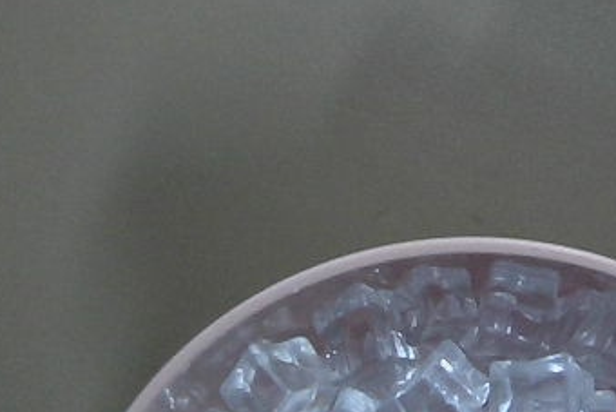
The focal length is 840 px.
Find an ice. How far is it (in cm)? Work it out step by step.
Position in the image: (540, 396)
Opposite edges: (490, 405), (589, 405)
Span in pixels = 589 - 490 = 99 px
Physical span ~ 2.8 cm
Distance = focal length * physical span / span in pixels = 840 * 2.8 / 99 = 23.8 cm
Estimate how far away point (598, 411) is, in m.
0.233
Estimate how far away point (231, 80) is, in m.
0.293
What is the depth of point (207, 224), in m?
0.294
